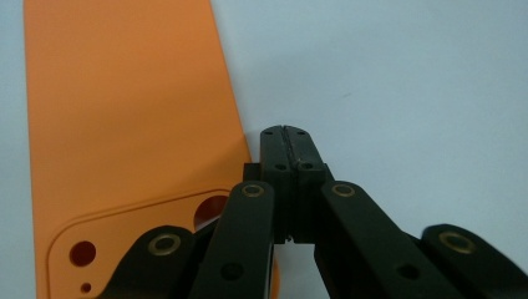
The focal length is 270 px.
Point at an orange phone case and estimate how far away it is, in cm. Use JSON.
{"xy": [140, 153], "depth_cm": 9.6}
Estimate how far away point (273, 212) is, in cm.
6.4
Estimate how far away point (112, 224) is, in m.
0.09
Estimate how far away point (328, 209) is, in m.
0.07
